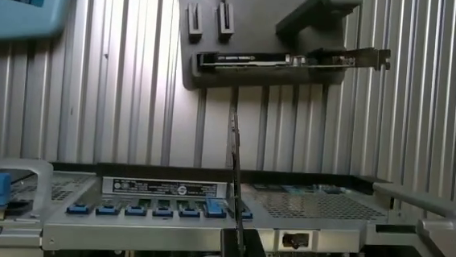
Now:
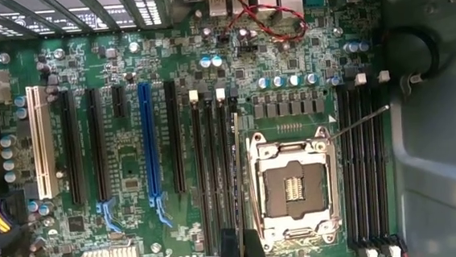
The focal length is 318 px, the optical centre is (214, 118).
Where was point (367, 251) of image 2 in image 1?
out of view
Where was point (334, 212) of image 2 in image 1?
out of view
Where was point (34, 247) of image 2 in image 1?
out of view
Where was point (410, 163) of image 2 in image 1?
out of view
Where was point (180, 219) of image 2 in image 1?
out of view
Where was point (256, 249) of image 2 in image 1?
on the gripper
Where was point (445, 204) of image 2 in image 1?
out of view
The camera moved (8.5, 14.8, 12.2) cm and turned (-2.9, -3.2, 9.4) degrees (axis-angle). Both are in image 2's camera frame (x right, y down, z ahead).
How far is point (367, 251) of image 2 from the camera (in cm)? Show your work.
In image 1: out of view, so can't triangulate
Estimated depth: about 26.2 cm
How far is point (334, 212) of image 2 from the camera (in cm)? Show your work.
In image 1: out of view, so can't triangulate
Estimated depth: about 27.4 cm
